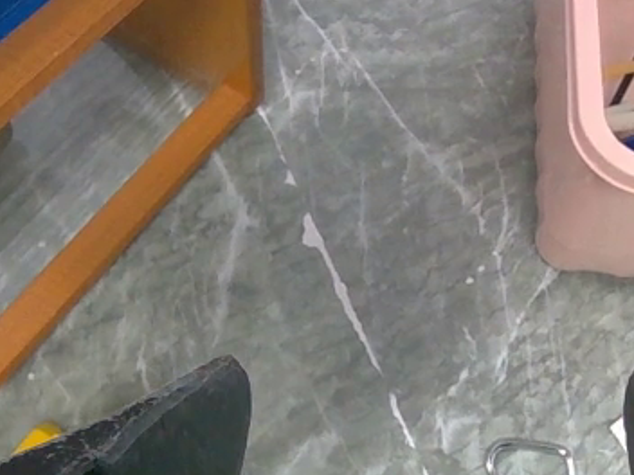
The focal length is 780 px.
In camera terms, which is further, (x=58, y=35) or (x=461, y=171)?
(x=461, y=171)

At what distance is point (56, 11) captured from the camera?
0.30 m

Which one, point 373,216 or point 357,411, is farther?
point 373,216

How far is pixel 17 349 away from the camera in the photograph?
38.7 centimetres

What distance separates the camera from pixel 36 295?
15.69 inches

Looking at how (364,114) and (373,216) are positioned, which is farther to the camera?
(364,114)

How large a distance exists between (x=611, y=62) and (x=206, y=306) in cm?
30.8

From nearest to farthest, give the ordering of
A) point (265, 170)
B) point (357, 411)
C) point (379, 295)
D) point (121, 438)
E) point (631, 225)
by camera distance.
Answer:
point (121, 438) → point (631, 225) → point (357, 411) → point (379, 295) → point (265, 170)

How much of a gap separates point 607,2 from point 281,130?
0.25 meters

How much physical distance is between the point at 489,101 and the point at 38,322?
0.941 ft

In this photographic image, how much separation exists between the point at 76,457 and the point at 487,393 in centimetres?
33.3

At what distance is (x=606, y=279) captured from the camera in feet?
1.44

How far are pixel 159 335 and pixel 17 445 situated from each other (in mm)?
81

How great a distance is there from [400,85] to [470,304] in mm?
151

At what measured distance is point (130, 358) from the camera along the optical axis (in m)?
0.41

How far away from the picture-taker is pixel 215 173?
45.9cm

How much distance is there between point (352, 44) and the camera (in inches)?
19.88

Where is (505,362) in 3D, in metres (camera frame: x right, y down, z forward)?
(0.103, 0.068, 0.413)

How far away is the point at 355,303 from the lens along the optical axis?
0.43m

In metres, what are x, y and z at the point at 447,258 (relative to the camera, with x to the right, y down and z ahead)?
(0.075, 0.012, 0.440)

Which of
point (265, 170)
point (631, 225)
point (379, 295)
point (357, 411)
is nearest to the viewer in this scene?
point (631, 225)

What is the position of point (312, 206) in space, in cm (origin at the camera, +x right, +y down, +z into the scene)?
(0.0, -1.7, 45.2)

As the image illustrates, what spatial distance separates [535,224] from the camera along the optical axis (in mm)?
453
